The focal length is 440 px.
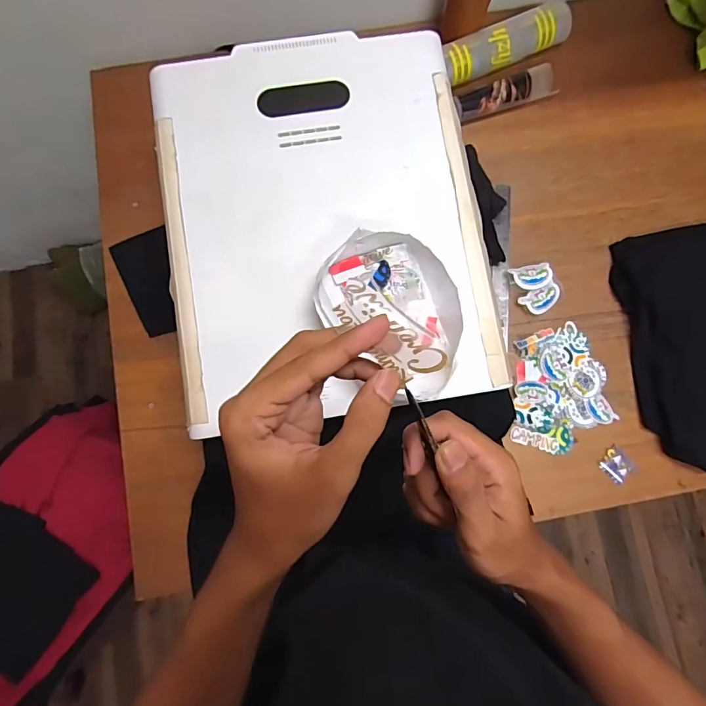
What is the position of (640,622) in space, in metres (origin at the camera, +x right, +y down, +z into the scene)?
(0.904, 0.847, 1.384)

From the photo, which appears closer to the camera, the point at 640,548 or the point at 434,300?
the point at 434,300

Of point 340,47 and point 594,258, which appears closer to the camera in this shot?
point 340,47

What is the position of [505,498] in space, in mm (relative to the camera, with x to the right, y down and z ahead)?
(93, 89, 270)

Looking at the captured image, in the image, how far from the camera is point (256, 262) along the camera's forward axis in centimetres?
54.6

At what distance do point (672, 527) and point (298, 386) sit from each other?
1696 millimetres

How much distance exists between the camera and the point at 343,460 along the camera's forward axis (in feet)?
0.729

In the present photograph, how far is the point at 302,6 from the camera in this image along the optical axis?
1120 millimetres

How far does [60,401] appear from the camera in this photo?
1.430 m

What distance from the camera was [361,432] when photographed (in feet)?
0.732

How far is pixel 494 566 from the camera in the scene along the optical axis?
10.55 inches

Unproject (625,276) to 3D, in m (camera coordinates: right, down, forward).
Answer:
(0.452, -0.127, 0.729)

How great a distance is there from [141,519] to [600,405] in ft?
2.412

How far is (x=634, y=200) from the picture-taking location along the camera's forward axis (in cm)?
75.0

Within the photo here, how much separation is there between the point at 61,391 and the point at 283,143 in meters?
1.288

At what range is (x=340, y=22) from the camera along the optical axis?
117.3 cm

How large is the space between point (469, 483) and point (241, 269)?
1.304 ft

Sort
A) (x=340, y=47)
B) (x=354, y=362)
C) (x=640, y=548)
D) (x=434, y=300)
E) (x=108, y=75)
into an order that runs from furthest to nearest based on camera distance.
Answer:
1. (x=640, y=548)
2. (x=108, y=75)
3. (x=340, y=47)
4. (x=434, y=300)
5. (x=354, y=362)

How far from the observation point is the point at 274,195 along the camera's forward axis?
0.561 metres

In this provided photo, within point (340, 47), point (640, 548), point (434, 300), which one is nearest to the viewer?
point (434, 300)

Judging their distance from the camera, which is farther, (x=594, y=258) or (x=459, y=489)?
(x=594, y=258)

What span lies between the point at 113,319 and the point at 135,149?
31.1 cm

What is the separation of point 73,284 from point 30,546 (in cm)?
91.4
